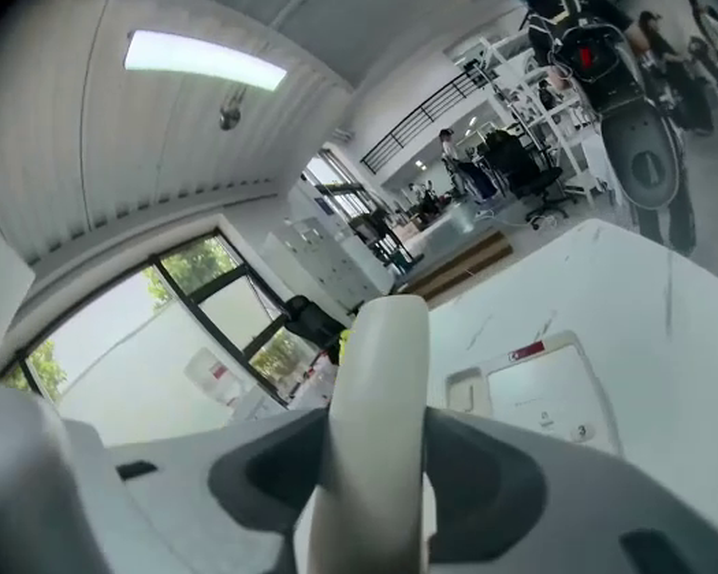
[INFO] point <266, 297> depth (from camera): 2.77 meters
[INFO] greater camera distance (point <267, 373>, point <266, 209>): point <266, 209>
[INFO] point <497, 205> vs point <539, 190> farther: point <497, 205>
[INFO] extra depth of point <472, 127> over point <317, 276>: 3.21 meters
[INFO] point <266, 297> ↔ point <539, 190> distance: 3.62 meters
